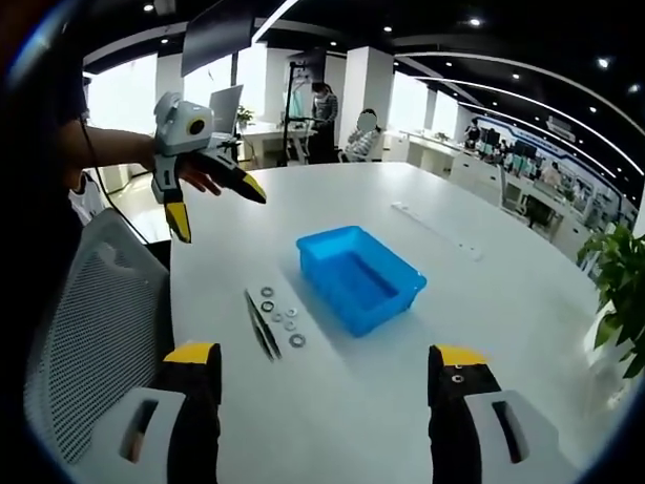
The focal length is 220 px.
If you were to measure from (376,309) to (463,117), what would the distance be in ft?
23.007

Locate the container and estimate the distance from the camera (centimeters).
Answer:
[360,274], 35.7 centimeters

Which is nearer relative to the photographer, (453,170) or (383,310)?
(383,310)

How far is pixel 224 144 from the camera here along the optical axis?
2.518 feet

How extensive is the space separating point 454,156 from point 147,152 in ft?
10.020

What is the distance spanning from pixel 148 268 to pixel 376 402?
1.225 ft

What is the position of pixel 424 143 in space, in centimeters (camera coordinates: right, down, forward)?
(159.8, -156.6, 298.1)

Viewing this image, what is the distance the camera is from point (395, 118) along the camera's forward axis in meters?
4.315

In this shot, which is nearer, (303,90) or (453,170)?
(303,90)

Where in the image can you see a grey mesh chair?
[84,338]

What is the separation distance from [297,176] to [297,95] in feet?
4.659

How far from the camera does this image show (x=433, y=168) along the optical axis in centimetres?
313.2

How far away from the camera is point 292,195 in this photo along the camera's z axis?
0.619 m

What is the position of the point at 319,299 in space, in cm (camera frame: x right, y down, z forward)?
(-0.4, 8.2, 30.8)

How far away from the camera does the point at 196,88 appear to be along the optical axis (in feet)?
8.848

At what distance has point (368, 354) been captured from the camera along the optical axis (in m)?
0.239

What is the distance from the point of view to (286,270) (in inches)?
14.01

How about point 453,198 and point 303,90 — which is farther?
point 303,90

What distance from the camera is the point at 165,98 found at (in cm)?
18.3
